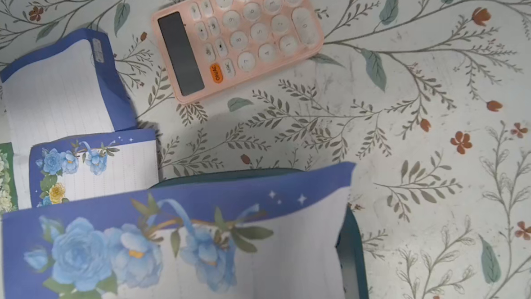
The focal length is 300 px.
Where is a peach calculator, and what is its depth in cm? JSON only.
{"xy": [240, 31], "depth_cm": 26.8}
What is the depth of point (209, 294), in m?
0.097
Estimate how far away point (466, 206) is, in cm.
24.8
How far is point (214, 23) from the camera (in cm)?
27.0
